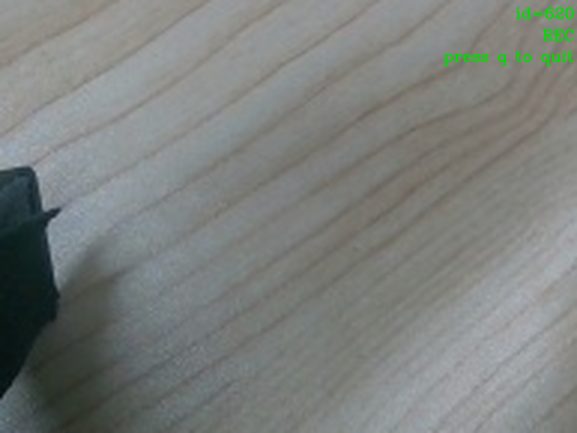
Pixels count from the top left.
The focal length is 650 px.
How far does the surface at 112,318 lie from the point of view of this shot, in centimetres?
10.2 cm
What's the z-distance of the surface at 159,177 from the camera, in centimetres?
10.9 cm
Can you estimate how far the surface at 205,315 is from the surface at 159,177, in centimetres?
2.5 cm
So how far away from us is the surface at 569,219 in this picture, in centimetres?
10.6 cm
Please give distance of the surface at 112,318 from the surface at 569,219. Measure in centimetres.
7.5 cm
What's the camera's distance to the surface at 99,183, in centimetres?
10.9 cm
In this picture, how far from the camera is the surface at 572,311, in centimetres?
10.0 cm
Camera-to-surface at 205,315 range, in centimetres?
10.1 cm
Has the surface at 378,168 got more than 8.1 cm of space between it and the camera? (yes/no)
yes
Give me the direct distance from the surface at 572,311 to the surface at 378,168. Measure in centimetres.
3.9 cm
